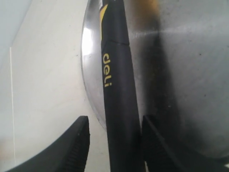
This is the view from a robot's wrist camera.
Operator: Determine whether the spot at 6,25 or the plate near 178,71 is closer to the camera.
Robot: the plate near 178,71
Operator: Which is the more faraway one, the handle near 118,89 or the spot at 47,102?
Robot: the spot at 47,102
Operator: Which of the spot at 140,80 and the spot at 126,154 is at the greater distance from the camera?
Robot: the spot at 140,80
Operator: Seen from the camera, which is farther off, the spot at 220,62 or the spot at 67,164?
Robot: the spot at 220,62
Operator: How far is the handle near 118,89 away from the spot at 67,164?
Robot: 0.059 m
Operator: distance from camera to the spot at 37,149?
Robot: 0.376 m
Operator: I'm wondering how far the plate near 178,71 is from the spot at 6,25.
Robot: 0.584 m
